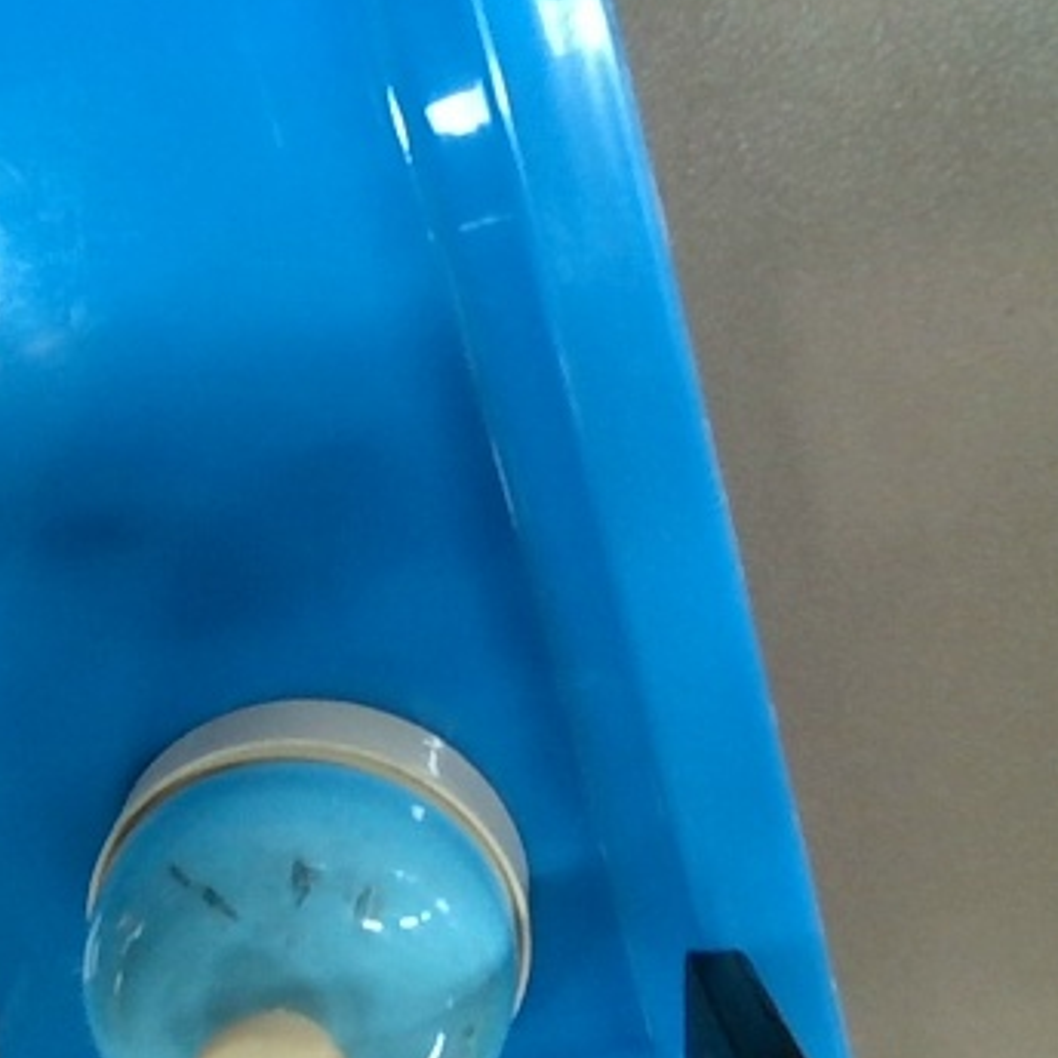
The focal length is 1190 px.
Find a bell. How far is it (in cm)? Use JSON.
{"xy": [302, 942], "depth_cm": 14.4}
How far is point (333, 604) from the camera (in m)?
0.169
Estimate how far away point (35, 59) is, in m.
0.151
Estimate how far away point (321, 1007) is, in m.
0.142
